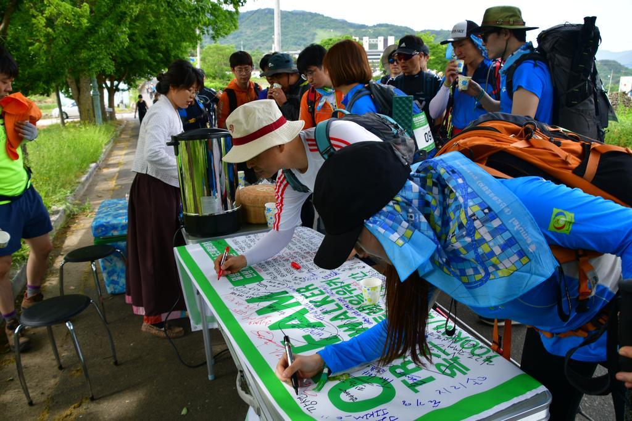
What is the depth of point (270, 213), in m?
2.736
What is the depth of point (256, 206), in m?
2.861
